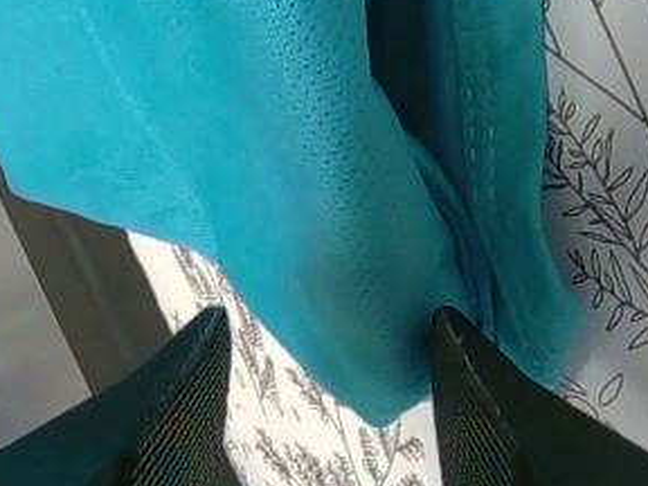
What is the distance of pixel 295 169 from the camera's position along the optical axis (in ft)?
0.428

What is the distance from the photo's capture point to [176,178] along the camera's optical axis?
20.2 cm

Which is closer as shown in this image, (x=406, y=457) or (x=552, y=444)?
(x=552, y=444)

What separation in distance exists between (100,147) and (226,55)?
0.099 m

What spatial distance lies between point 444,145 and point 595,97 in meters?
0.025

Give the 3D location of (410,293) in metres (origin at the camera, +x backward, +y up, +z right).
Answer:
(-0.143, -0.008, 0.014)

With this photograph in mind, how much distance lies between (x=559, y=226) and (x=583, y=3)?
38 mm

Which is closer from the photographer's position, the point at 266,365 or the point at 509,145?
the point at 509,145

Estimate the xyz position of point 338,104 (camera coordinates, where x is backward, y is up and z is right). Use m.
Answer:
(-0.121, 0.019, 0.002)

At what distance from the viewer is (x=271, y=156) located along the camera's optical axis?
134mm

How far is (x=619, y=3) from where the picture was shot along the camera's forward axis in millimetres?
118

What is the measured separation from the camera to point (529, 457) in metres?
0.084

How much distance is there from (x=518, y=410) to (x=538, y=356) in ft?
0.185

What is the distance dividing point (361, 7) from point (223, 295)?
0.147 m

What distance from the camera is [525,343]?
5.97 inches

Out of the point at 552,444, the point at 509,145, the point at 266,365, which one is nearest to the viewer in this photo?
the point at 552,444

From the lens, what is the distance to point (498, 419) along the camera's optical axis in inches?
3.76

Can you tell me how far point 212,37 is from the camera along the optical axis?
0.136 m

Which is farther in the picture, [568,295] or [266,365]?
[266,365]

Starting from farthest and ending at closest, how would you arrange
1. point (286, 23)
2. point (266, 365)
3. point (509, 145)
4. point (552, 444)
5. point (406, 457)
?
point (266, 365) > point (406, 457) > point (509, 145) > point (286, 23) > point (552, 444)

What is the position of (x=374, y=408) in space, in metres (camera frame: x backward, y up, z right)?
(-0.156, -0.029, 0.009)

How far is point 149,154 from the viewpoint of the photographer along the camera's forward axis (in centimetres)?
20.5

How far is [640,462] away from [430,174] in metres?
0.066
